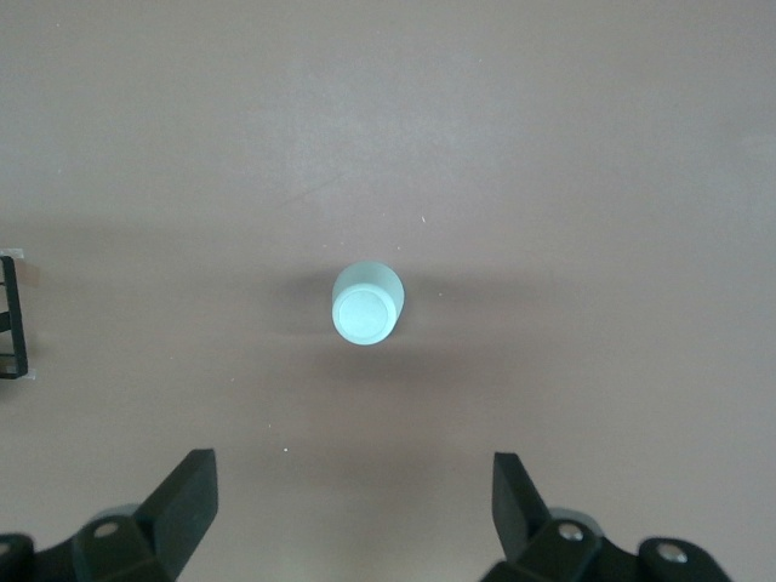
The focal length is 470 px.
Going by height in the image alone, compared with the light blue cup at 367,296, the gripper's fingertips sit lower.
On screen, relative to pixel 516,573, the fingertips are higher.
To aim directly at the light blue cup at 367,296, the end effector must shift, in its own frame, up.
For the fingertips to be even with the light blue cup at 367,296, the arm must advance 25.1 centimetres.
